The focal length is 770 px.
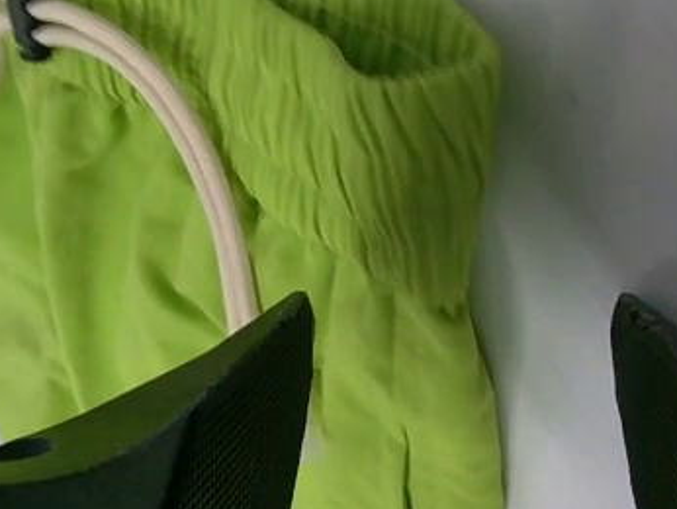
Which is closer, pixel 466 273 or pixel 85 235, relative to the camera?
pixel 466 273

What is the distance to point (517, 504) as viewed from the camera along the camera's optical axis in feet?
0.67

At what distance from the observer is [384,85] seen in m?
0.16

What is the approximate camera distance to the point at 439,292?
17.0 centimetres

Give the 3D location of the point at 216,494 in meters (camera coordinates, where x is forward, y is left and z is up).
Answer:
(0.099, 0.016, -0.031)

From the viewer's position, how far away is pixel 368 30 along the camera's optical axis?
0.17 m

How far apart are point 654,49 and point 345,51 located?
0.07 metres

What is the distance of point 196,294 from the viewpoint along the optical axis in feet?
0.77

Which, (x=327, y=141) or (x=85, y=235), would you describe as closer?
(x=327, y=141)

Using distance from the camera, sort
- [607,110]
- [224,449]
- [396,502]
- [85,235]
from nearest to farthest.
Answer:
[224,449], [607,110], [396,502], [85,235]

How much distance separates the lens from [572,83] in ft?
0.48

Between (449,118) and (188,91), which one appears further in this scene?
(188,91)

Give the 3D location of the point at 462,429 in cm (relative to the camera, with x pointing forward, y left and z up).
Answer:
(18.2, -3.2, -4.5)

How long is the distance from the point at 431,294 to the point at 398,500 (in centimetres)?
6.8

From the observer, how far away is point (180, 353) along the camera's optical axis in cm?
24.9

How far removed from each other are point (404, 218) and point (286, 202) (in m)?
0.04

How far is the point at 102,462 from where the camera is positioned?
7.4 centimetres

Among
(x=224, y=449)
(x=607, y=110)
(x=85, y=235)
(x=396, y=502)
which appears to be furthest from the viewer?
(x=85, y=235)

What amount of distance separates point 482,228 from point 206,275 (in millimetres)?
92

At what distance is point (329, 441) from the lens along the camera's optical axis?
0.21m

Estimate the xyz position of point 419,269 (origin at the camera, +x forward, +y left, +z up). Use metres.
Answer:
(0.168, -0.019, -0.004)

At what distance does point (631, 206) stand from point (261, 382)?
83 millimetres

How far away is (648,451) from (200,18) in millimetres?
159
